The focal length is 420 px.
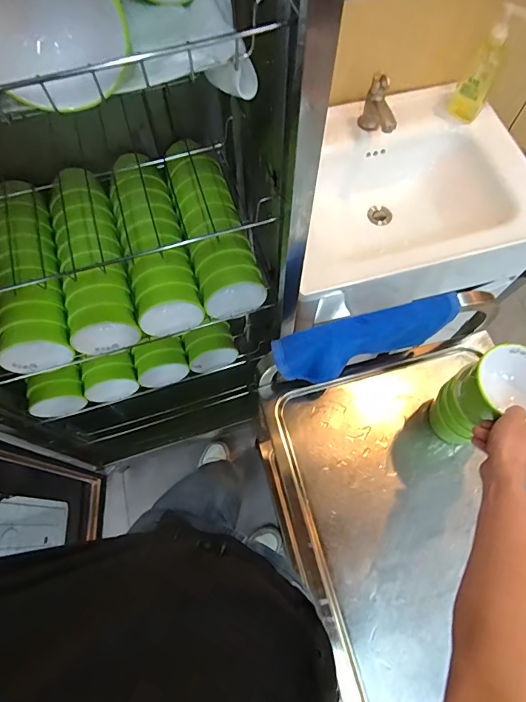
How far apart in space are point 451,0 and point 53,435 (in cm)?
124.6

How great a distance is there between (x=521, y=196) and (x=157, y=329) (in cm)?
77.7

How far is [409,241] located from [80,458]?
1.002m

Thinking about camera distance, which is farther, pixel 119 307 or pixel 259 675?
pixel 119 307

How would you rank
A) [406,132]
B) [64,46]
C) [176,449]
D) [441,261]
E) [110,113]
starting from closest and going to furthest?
[64,46] → [110,113] → [441,261] → [406,132] → [176,449]

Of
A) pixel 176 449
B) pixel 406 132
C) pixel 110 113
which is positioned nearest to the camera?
pixel 110 113

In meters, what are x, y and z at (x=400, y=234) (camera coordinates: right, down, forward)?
(0.335, -0.282, 1.020)

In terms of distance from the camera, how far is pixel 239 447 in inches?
52.91

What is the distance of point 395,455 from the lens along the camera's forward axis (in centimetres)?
72.5

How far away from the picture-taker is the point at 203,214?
0.722m

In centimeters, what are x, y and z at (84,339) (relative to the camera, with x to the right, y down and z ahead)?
(-30.4, -2.0, 71.4)

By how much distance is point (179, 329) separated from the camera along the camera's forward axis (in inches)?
28.56

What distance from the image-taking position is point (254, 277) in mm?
710

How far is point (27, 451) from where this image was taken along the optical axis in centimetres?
86.8

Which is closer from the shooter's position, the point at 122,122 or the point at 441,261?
the point at 122,122

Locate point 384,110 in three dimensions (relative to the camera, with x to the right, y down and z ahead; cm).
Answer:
(25.1, -49.7, 86.7)

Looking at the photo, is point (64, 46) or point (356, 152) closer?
point (64, 46)

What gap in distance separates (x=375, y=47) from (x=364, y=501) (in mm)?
879

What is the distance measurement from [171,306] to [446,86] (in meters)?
0.784

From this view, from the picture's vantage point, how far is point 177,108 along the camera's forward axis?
2.390ft

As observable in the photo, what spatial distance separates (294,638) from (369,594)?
0.216 m

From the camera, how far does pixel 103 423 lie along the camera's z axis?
43.03 inches

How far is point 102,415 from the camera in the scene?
42.84 inches
